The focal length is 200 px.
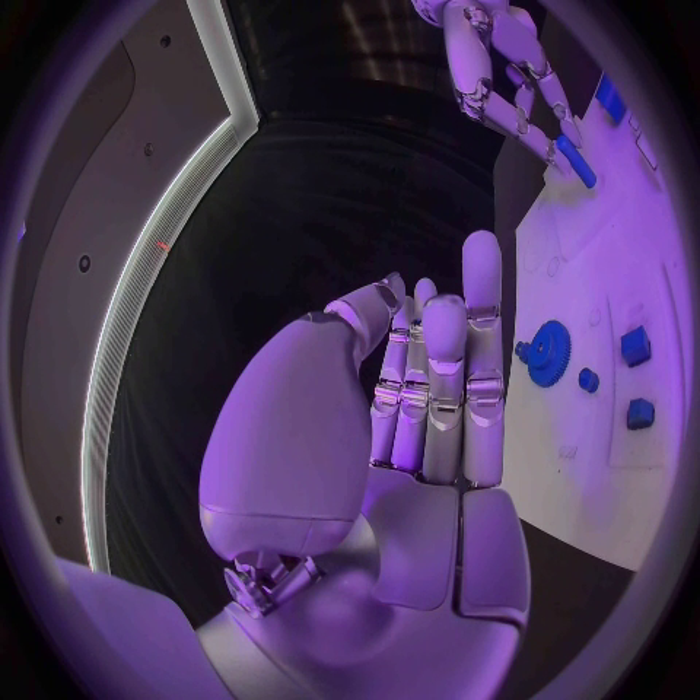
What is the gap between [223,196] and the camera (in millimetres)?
944

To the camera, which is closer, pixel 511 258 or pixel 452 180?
pixel 511 258

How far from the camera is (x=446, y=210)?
700mm

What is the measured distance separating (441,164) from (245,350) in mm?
1127

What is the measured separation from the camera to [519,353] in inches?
8.53

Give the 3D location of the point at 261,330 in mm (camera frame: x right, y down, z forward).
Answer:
(-359, -65, 735)

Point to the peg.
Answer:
[575, 159]

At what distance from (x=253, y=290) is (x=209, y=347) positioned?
29.8 cm

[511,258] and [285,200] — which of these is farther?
[285,200]

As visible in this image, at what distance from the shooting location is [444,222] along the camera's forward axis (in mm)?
692

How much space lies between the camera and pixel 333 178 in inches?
31.73

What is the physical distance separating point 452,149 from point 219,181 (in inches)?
57.72

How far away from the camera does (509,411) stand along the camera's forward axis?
232 millimetres

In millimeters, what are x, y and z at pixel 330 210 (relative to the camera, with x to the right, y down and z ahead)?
(-97, -485, 776)

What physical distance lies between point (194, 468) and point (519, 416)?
111.7 centimetres

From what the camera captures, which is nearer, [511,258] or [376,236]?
[511,258]

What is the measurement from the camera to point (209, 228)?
91.2 cm

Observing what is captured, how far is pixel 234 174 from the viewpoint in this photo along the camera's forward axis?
3.177 feet
